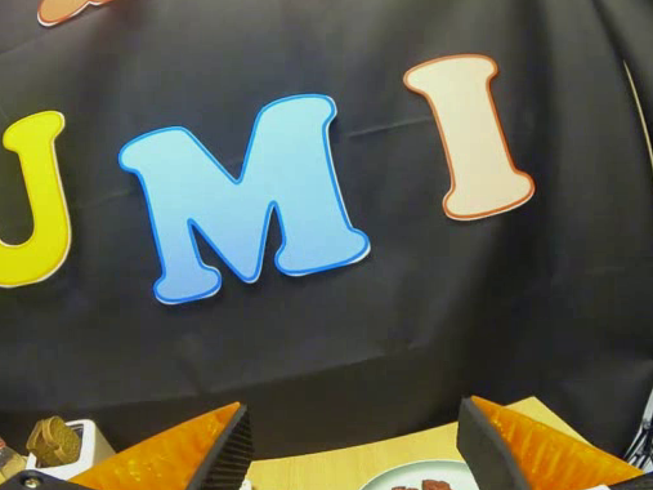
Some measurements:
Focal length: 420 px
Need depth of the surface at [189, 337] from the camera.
Approx. 0.600 metres.
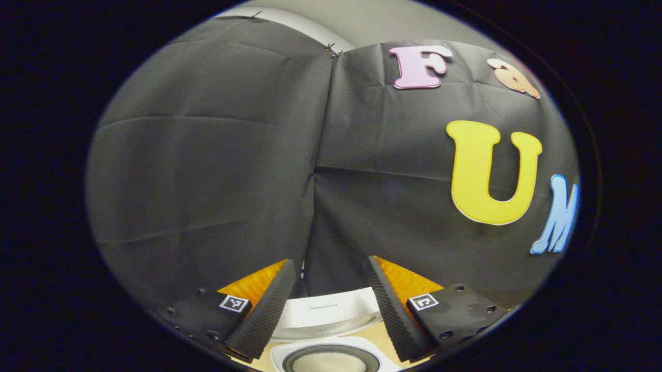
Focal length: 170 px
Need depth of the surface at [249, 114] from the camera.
Approx. 0.499 metres.
